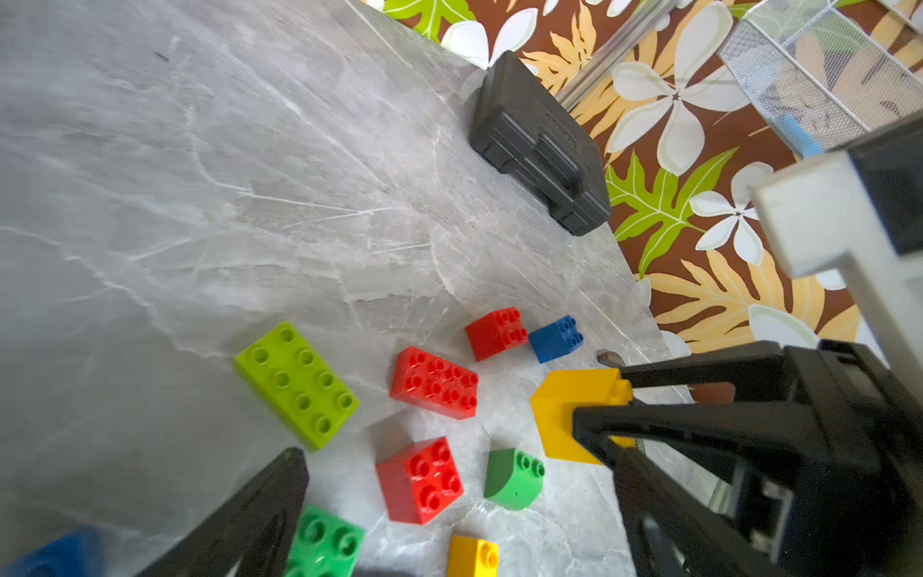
Q: Which side of the yellow brick located at (x=594, y=387), left or right in the camera view, faces away from the lime brick located at (x=283, y=367)?
a: right
b: left
A: a
Q: After trading the spots of the yellow brick located at (x=594, y=387) and the lime brick located at (x=283, y=367), which way would the lime brick located at (x=283, y=367) have moved in the picture, left or right?
a: left
b: right
A: b
